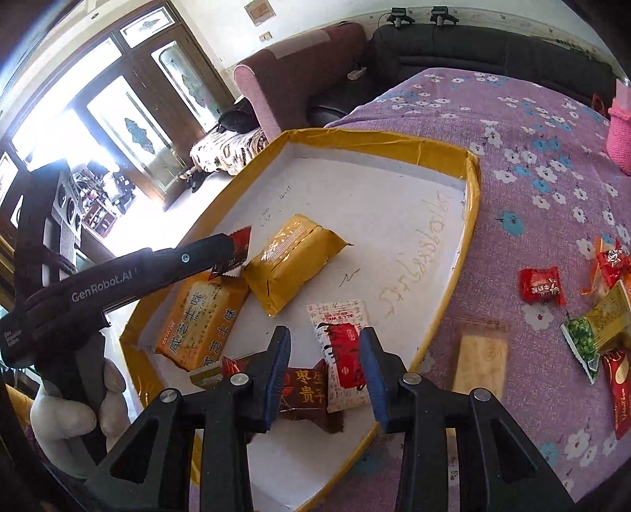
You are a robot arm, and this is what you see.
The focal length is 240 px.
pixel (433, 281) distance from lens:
159 millimeters
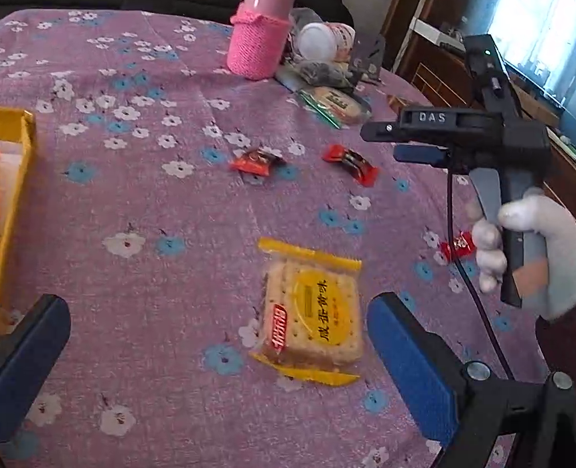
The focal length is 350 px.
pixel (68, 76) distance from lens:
293 millimeters
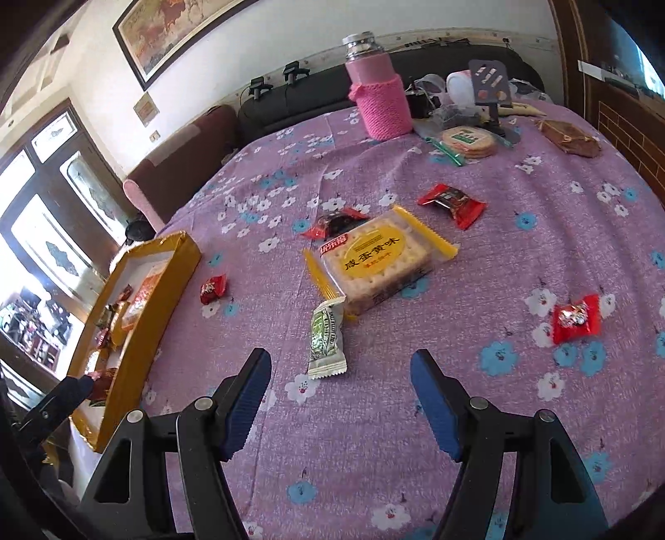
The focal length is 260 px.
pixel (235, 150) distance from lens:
1459 millimeters
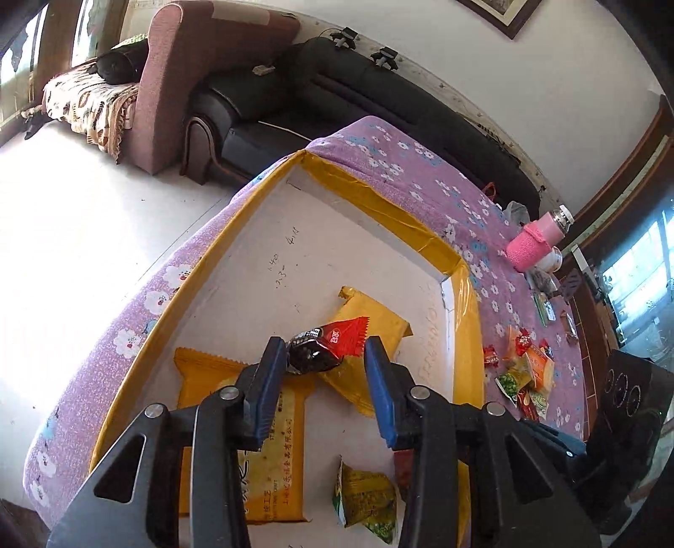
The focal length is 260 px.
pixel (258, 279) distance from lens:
180 millimeters
